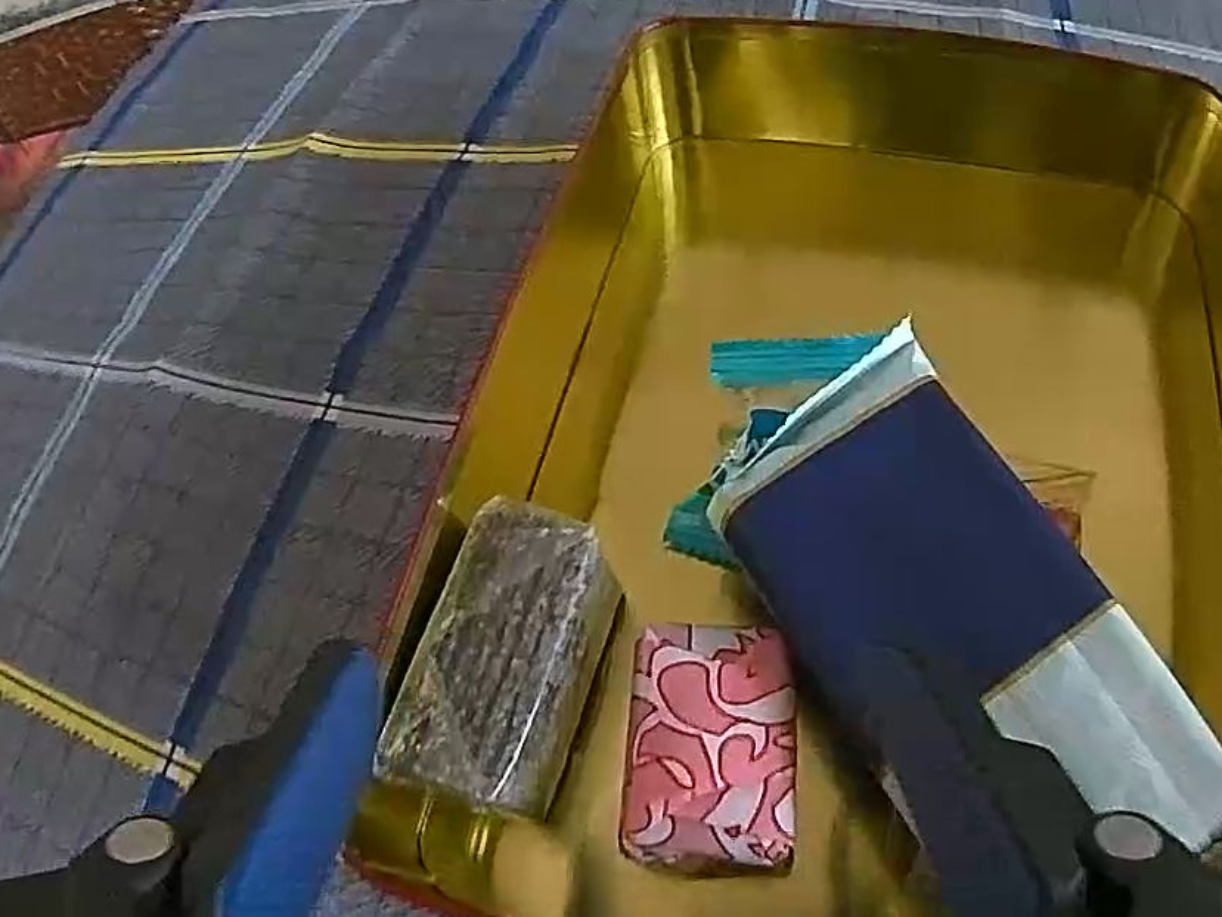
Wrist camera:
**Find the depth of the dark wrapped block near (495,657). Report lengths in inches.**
About 6.5 in from the camera.

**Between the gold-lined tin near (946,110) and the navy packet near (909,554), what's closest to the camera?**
The navy packet is the nearer one.

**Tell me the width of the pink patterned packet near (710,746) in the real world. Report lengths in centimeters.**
That'd be about 3.3 cm.

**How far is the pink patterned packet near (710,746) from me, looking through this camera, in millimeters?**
Looks like 160 mm.

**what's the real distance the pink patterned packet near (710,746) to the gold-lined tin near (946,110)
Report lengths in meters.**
About 0.193 m, straight-line.

